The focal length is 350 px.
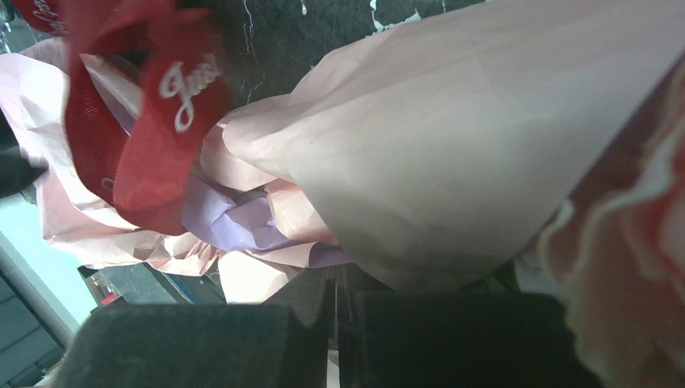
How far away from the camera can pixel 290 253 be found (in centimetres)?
12.1

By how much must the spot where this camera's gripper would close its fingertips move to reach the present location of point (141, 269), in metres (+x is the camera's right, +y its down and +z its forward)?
(-0.261, 0.078, 0.314)

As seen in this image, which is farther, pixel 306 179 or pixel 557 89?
pixel 306 179

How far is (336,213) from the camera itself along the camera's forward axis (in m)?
0.087

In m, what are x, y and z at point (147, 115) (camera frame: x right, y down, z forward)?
(-0.060, -0.025, 0.107)

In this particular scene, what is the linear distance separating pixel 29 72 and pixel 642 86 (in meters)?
0.217

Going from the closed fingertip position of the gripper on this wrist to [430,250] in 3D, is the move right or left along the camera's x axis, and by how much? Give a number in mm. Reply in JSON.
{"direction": "right", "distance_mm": 28}

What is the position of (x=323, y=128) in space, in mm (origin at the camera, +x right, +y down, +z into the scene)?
(-4, -15, 76)

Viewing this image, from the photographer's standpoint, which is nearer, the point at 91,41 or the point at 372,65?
the point at 372,65

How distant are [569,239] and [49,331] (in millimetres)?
1366

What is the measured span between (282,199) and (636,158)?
0.091 metres

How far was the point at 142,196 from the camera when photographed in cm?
11.6

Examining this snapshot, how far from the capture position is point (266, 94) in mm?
138

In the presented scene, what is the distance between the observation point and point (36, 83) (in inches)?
6.12

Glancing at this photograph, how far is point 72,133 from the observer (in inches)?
4.75

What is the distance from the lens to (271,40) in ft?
0.400

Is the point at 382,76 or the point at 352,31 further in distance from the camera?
the point at 352,31

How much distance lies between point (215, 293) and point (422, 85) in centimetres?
31.1

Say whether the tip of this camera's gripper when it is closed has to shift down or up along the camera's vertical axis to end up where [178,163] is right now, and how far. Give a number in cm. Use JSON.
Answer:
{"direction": "up", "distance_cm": 2.9}

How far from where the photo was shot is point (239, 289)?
0.478 feet

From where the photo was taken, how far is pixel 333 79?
0.095 m

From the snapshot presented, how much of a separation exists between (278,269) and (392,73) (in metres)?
0.084

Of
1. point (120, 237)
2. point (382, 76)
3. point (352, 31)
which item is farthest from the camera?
point (120, 237)

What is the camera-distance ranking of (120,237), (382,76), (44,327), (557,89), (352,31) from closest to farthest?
(557,89)
(382,76)
(352,31)
(120,237)
(44,327)

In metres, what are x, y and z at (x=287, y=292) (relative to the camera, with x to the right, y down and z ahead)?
(-0.013, 0.023, 0.084)

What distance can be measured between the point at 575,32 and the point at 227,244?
0.390 ft

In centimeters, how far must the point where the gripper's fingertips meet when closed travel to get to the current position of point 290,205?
3.9
